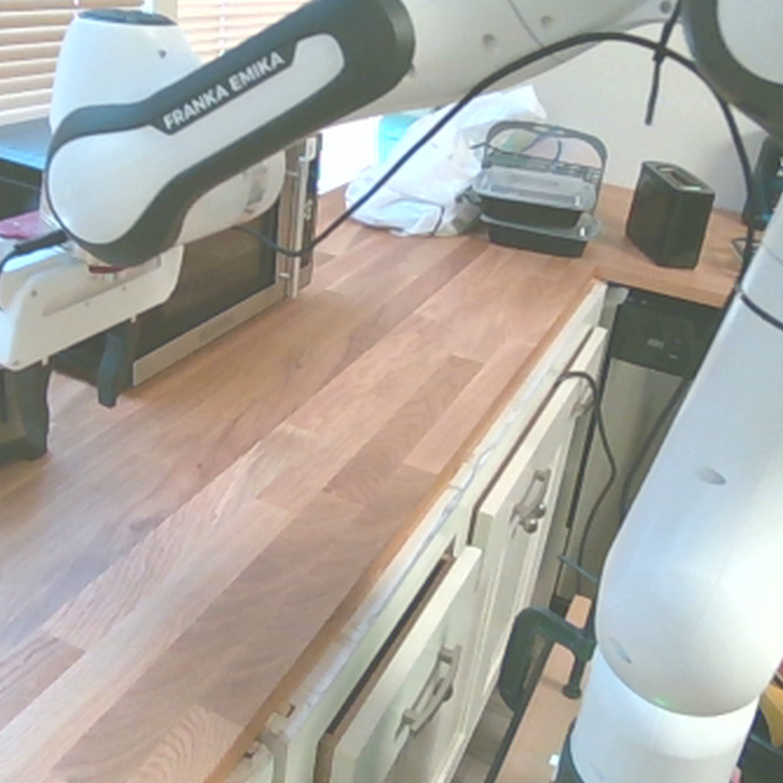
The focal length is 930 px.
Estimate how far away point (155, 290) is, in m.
0.805
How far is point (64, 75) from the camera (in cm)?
63.6
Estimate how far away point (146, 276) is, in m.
0.783
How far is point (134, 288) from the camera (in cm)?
77.4
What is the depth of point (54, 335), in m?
0.704
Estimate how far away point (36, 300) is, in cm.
66.5
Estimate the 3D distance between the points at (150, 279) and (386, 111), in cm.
34.4
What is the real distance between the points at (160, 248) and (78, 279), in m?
0.164
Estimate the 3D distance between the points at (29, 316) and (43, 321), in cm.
1.8
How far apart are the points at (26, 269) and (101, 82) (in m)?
0.144
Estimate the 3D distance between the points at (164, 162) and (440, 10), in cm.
17.6
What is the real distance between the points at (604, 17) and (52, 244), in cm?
41.3
